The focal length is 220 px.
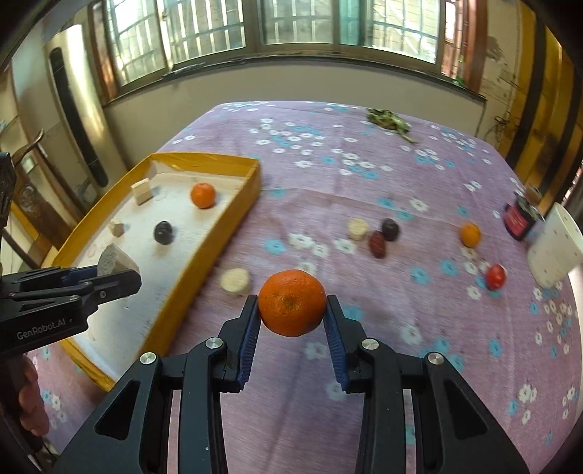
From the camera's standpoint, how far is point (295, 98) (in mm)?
1073

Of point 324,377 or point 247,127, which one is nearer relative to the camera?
point 324,377

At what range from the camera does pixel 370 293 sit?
0.656ft

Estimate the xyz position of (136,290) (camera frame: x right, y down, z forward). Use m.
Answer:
(-0.115, 0.035, 0.138)

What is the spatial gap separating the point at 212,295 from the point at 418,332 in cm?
19.6

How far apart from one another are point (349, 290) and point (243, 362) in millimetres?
149

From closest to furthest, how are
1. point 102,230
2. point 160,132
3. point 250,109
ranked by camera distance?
1. point 102,230
2. point 250,109
3. point 160,132

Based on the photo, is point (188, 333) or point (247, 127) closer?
point (188, 333)

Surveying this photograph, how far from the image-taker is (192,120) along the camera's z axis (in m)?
1.255

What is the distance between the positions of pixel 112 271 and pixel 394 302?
0.792 feet

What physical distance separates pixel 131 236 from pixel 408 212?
14.99 inches

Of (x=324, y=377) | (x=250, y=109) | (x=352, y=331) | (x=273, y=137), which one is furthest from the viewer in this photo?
(x=250, y=109)

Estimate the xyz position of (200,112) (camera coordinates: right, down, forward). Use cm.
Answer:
(-57.9, -85.9, 120.6)

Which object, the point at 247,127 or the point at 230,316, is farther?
the point at 247,127

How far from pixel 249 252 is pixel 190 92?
4.690ft

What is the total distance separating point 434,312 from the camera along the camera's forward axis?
18.1 centimetres

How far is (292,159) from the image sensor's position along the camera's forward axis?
352mm

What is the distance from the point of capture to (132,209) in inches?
11.52

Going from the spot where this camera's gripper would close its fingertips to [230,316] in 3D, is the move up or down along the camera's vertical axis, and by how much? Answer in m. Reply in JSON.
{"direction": "down", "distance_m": 0.030}

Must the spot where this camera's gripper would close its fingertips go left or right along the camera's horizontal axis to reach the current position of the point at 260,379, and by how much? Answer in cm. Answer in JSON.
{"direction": "left", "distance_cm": 2.4}

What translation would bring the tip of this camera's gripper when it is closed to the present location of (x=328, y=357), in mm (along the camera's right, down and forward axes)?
(32, 58, 38)

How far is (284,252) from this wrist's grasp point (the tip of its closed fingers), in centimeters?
11.0

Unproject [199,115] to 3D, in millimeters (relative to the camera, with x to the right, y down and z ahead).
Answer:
(-593, -845, 1223)

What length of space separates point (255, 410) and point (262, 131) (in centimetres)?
46.1

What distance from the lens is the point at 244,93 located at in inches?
42.75

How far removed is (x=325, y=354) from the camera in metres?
0.169

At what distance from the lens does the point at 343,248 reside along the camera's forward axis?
233mm
